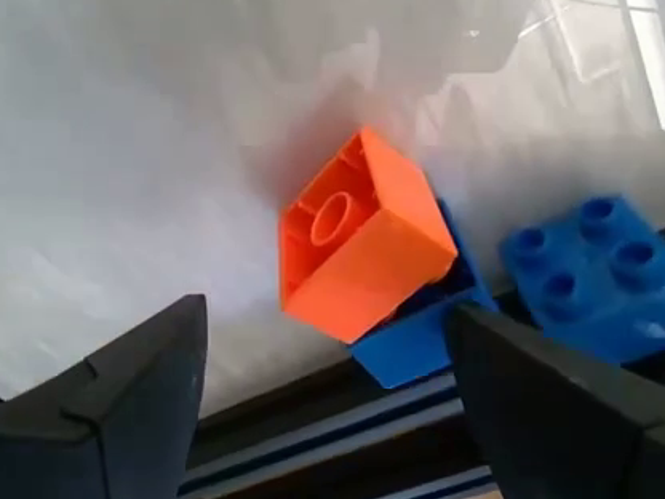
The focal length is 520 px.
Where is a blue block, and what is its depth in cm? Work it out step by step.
Position in the image: (601, 255)
Endpoints: (575, 209), (640, 357)
Size in pixels = √((640 − 575)² + (357 − 209)²) = 162 px
Actual size ≈ 3.5 cm
Distance from the camera = focal length × actual size ÷ size in pixels = 520 × 3.5 ÷ 162 = 11.2 cm
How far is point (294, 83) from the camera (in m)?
0.10
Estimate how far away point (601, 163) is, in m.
0.11
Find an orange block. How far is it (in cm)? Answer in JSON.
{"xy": [386, 242], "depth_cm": 9.1}
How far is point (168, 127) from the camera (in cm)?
10.7
